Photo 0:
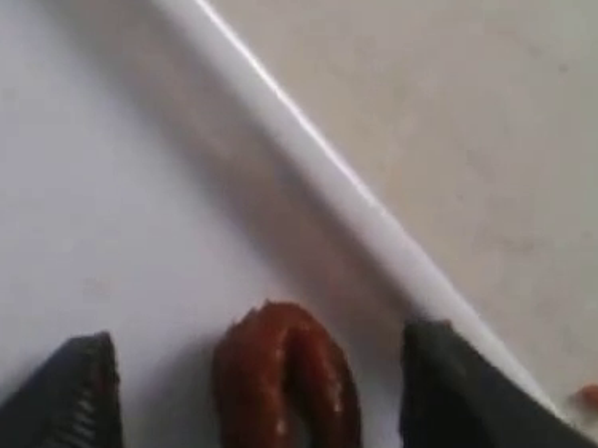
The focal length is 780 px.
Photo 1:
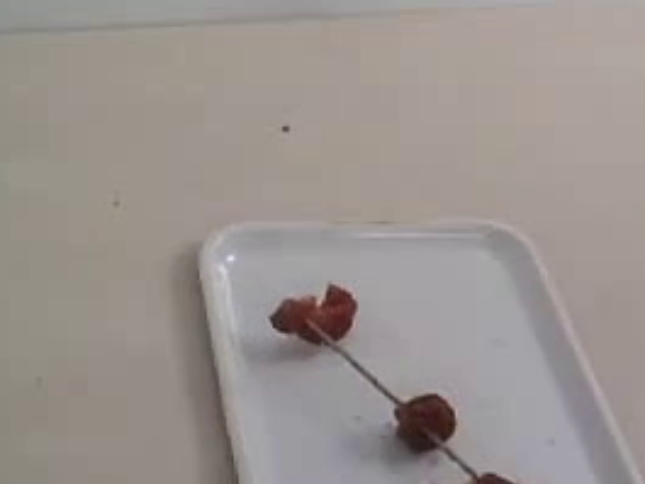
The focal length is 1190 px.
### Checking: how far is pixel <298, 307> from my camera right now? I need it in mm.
601 mm

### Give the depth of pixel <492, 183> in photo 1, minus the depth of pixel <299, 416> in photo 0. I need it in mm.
613 mm

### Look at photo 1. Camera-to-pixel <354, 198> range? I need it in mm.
702 mm

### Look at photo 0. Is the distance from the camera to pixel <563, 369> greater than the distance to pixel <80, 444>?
Yes

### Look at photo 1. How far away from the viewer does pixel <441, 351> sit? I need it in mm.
625 mm

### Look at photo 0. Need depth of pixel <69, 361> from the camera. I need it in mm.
105 mm

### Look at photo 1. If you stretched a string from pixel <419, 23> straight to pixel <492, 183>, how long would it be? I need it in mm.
169 mm

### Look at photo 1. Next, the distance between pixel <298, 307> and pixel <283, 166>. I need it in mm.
136 mm

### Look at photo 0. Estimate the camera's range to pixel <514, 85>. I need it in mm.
138 mm

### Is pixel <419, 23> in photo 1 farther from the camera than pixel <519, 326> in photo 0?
Yes

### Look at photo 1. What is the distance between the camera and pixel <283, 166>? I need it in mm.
712 mm

